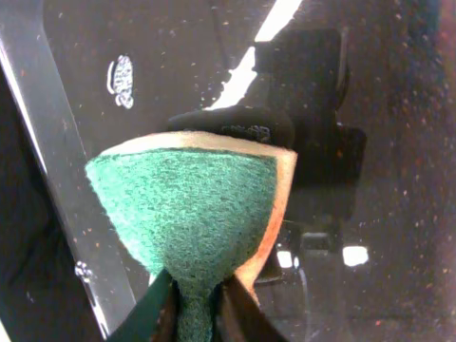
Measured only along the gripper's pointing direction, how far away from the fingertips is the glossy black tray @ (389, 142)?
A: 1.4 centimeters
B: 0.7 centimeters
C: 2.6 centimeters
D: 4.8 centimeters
C
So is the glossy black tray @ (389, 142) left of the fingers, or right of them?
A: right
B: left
A
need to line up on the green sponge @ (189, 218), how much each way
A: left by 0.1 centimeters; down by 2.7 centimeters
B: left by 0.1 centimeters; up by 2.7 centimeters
B
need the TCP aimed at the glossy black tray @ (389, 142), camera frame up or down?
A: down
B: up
B
